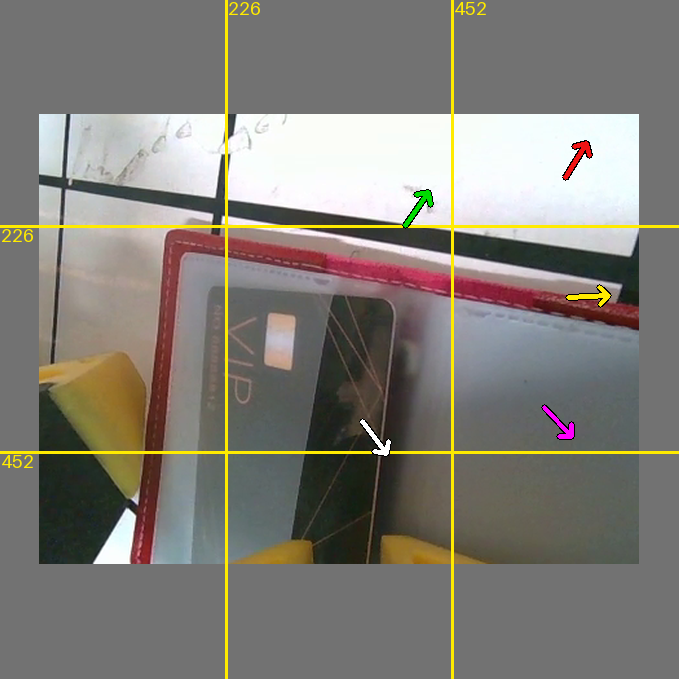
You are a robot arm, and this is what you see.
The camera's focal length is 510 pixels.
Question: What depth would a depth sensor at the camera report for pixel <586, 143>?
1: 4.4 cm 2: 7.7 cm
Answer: 2: 7.7 cm

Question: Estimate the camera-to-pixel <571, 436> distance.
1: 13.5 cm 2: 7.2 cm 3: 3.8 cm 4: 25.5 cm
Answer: 2: 7.2 cm

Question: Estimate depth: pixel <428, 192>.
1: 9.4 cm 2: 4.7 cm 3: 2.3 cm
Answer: 1: 9.4 cm

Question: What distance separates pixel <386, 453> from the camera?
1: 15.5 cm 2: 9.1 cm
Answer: 2: 9.1 cm

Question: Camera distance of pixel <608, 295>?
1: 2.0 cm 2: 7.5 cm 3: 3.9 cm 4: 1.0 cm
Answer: 2: 7.5 cm

